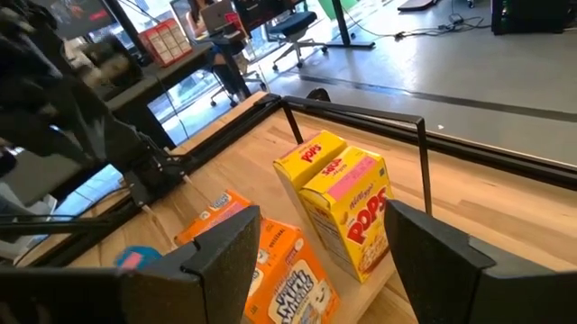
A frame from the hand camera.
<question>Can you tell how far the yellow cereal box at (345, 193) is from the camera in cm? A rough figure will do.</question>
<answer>25cm</answer>
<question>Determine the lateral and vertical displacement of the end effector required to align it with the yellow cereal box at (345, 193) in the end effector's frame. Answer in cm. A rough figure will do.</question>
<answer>right 3cm, down 6cm</answer>
